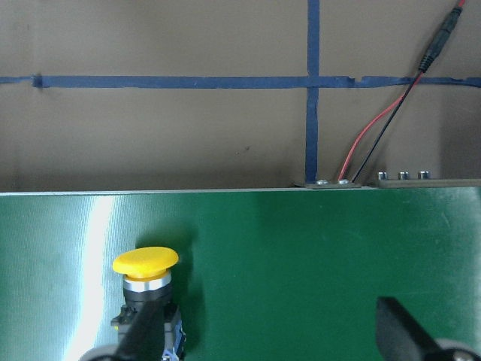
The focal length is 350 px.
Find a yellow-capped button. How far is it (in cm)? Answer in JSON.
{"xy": [149, 262], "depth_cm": 21.7}
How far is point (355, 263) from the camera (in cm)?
23.4
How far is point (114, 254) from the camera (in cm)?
23.5
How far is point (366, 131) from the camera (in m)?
0.299
